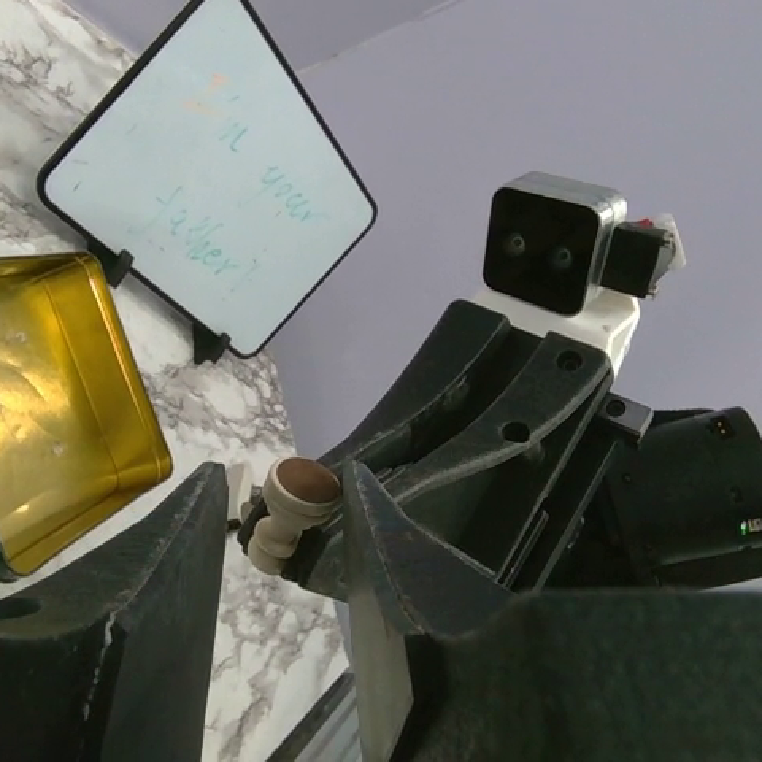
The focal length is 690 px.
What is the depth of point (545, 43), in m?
0.771
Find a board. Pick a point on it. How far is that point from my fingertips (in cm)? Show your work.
Where the fingertips would meet: at (282, 476), depth ≈ 14.9 cm
Board: at (199, 178), depth ≈ 56.1 cm
Forward = object depth − fingertip depth = 56.1 − 14.9 = 41.2 cm
Right of the fingertips ≈ -8.8 cm
Down from the fingertips ≈ -19.1 cm
Total distance = √(forward² + right² + down²) = √(41.2² + (-8.8)² + (-19.1)²) = 46.3 cm
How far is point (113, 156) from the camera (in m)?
0.505
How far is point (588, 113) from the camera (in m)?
0.756
